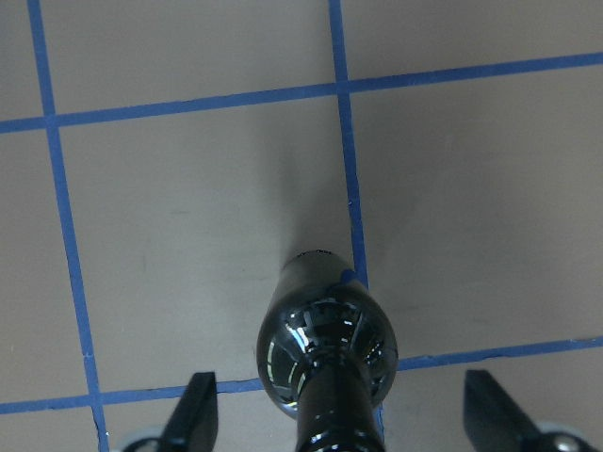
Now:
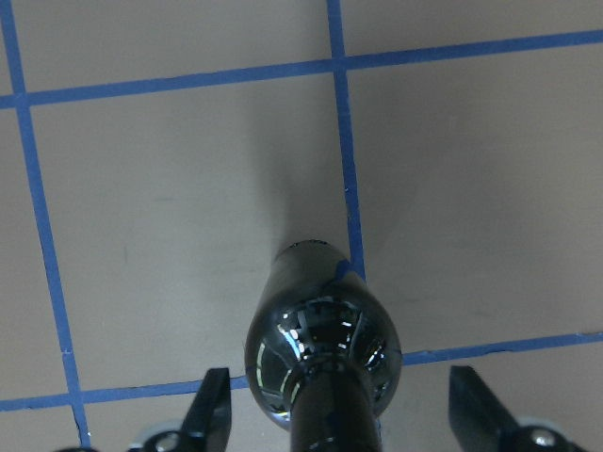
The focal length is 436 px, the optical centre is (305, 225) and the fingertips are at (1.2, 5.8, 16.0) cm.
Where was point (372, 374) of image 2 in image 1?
[370, 367]
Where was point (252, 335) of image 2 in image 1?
[263, 334]
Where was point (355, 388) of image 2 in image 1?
[355, 380]
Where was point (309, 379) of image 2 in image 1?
[314, 371]
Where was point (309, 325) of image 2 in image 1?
[314, 323]
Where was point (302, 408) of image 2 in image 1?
[308, 397]
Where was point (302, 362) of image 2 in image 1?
[307, 354]
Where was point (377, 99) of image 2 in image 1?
[378, 119]
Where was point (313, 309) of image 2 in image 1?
[317, 309]
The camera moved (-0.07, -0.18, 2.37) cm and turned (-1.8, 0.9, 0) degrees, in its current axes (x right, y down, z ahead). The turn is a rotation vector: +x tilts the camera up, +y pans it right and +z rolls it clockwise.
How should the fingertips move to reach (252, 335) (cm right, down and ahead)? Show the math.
Match in image 1: (263, 334)
Lens distortion: small
Without the rotation = (263, 334) rotated by (1.8, -0.9, 0) degrees = (256, 320)
Shift in y = 320 - 335 = -15 px
Pixels from centre = 320 - 225 = 95 px
Depth = (focal length × move down - pixels from centre × move ahead) / shift = (436 × (-0.18) - 95 × 2.37) / (-15) = (-78.48 - 225.15) / (-15) = -303.63 / (-15) = 20.2 cm
Right of the camera = (x - centre x) × depth / focal length = (252 - 305) × 20.2 / 436 = -2.5 cm
Down from the camera = (y - centre y) × depth / focal length = (335 - 225) × 20.2 / 436 = 5.1 cm
Offset = (right, down, depth) - fingertips = (-2.5, 5.1, 20.2) - (1.2, 5.8, 16.0) = (-3.7, -0.7, 4.2) cm
If I closed now, would that point be between the fingertips? no
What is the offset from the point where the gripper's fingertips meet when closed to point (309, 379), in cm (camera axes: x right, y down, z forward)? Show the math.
Match in image 1: (314, 371)
Lens distortion: small
Without the rotation = (314, 371) rotated by (1.8, -0.9, 0) degrees = (307, 356)
Shift in y = 356 - 379 = -23 px
Pixels from centre = 356 - 225 = 131 px
Depth = (focal length × move down - pixels from centre × move ahead) / shift = (436 × (-0.18) - 131 × 2.37) / (-23) = (-78.48 - 310.47) / (-23) = -388.95 / (-23) = 16.9 cm
Right of the camera = (x - centre x) × depth / focal length = (309 - 305) × 16.9 / 436 = 0.2 cm
Down from the camera = (y - centre y) × depth / focal length = (379 - 225) × 16.9 / 436 = 6.0 cm
Offset = (right, down, depth) - fingertips = (0.2, 6.0, 16.9) - (1.2, 5.8, 16.0) = (-1.0, 0.2, 0.9) cm
If I closed now, would that point be between the fingertips? maybe
